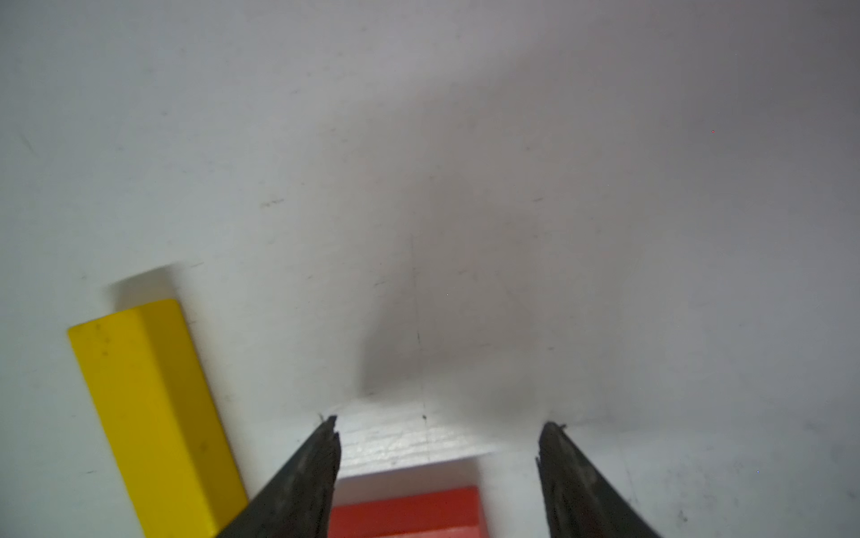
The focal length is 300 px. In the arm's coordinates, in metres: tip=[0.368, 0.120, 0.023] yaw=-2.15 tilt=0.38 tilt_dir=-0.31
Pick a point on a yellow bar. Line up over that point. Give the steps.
Yellow bar: at (132, 348)
Where the gripper would land: (447, 415)
Gap right in the image ≈ -0.104 m
Gap up in the image ≈ 0.024 m
Image right, in the arm's axes = (cos(yaw), sin(yaw)) = (cos(-2.15), sin(-2.15)) = (-0.547, -0.837)
Image up, in the arm's axes = (-sin(yaw), cos(yaw)) = (0.837, -0.547)
Move = gap right * image right + gap up * image up = -0.104 * (-0.547, -0.837) + 0.024 * (0.837, -0.547) = (0.077, 0.074) m
Target = tip + move = (0.368, 0.120) + (0.077, 0.074) = (0.445, 0.194) m
Distance to move = sqrt(0.077^2 + 0.074^2) = 0.107 m
Lined up before the move (within 0.02 m)? 0.107 >= 0.02, so no
